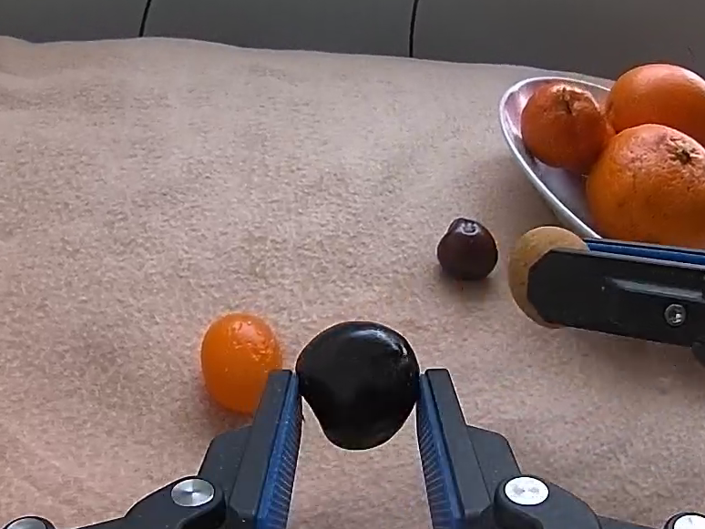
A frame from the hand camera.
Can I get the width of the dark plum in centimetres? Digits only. 2.6
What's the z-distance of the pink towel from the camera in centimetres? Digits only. 18.5
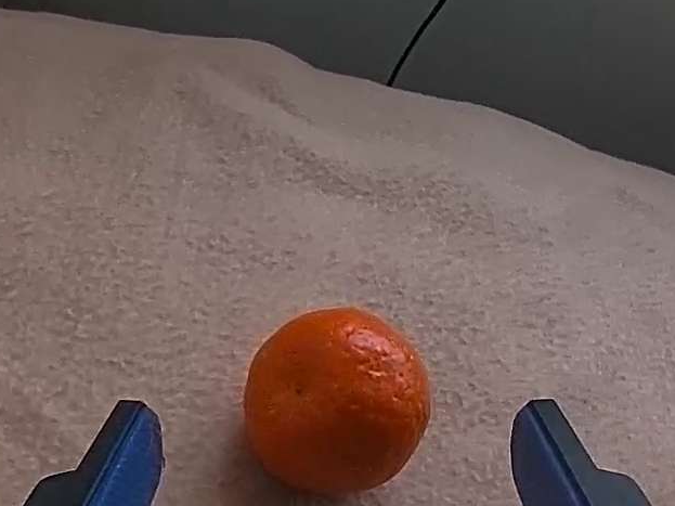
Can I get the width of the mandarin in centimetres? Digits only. 4.1
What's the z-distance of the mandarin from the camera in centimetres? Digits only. 12.9
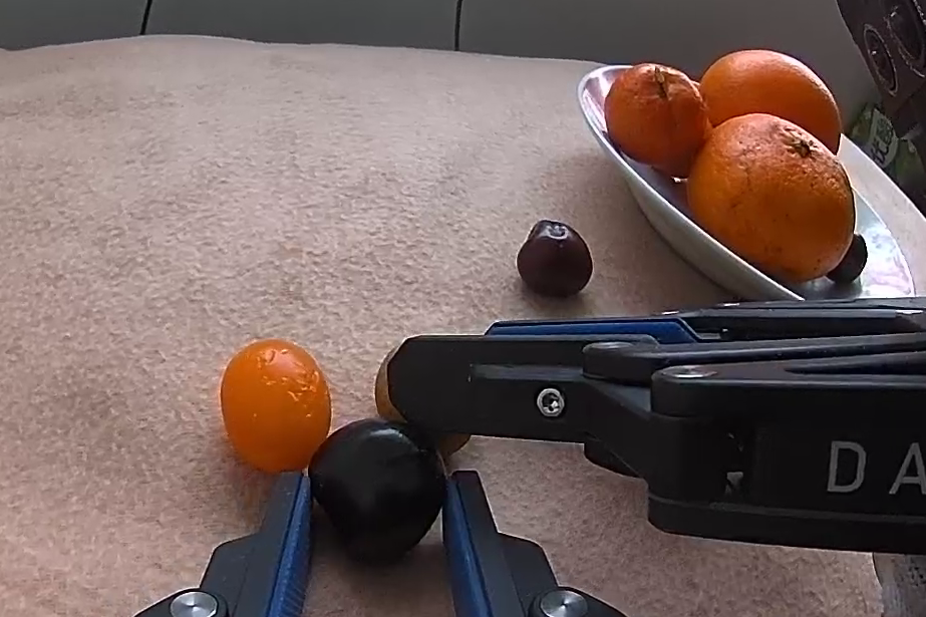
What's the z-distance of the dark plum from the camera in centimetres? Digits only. 11.3
